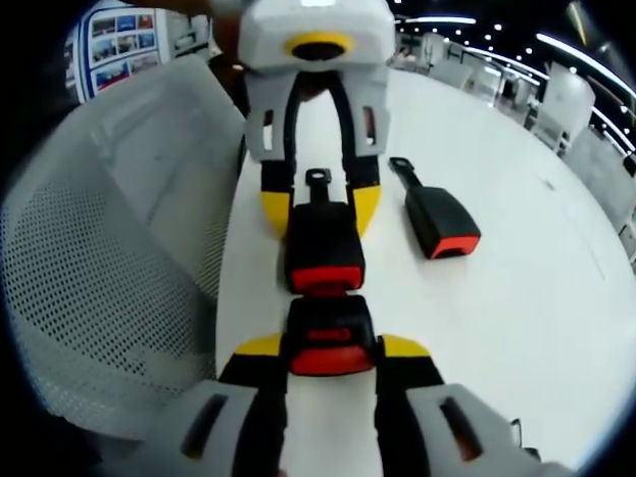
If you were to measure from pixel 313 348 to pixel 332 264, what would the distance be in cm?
5.2

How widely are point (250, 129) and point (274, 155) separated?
0.025 meters

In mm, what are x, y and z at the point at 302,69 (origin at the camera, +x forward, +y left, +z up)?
(101, 10, 102)

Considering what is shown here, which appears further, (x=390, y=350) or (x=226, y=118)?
(x=226, y=118)

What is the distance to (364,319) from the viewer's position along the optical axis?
0.371ft

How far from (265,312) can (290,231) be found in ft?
0.198

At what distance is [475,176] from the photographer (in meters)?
0.256

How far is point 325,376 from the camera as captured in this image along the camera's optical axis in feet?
0.353

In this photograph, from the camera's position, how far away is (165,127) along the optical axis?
0.156 meters

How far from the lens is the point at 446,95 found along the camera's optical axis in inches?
27.96

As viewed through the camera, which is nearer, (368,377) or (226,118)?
(368,377)

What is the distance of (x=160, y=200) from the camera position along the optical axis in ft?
0.470

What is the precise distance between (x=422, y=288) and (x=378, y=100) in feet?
0.459

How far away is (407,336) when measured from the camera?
12.8 centimetres

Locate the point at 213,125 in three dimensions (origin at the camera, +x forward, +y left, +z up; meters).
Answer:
(0.252, 0.149, 0.161)

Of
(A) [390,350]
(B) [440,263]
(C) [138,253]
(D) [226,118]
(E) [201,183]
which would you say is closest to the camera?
(A) [390,350]

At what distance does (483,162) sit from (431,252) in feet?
0.930

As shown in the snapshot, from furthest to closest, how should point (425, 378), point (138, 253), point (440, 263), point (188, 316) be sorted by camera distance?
point (440, 263), point (188, 316), point (138, 253), point (425, 378)

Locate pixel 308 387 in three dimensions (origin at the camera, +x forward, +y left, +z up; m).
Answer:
(0.111, 0.006, -0.092)

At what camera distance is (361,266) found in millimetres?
132

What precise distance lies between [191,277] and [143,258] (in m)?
0.048

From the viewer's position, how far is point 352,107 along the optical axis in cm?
12.0

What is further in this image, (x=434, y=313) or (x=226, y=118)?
(x=226, y=118)
